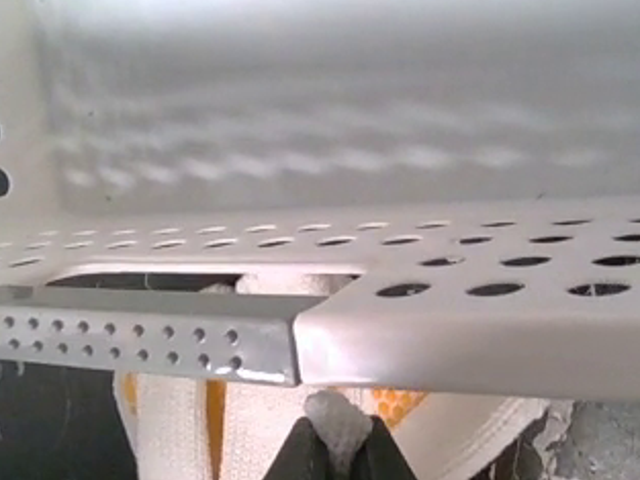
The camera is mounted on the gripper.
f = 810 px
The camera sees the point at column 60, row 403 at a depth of 11 in.
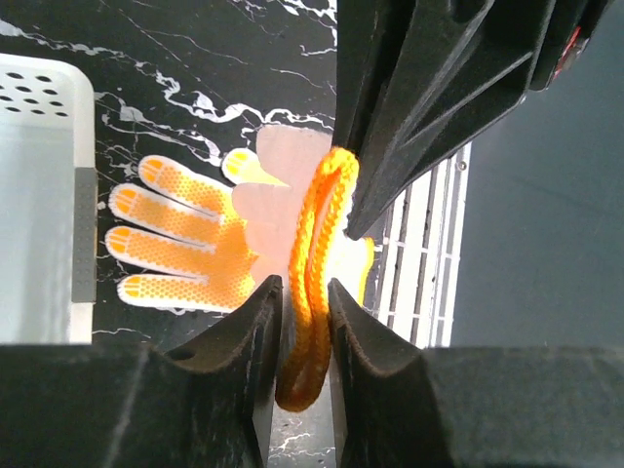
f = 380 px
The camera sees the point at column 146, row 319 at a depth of 12 in.
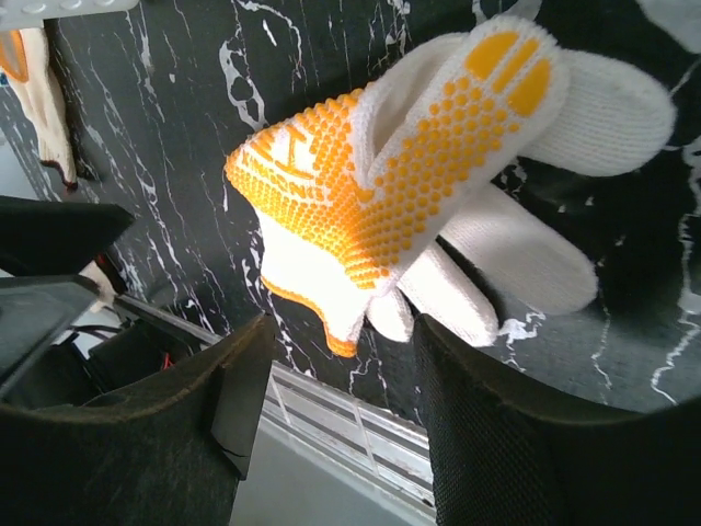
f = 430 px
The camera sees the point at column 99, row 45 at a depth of 11 in.
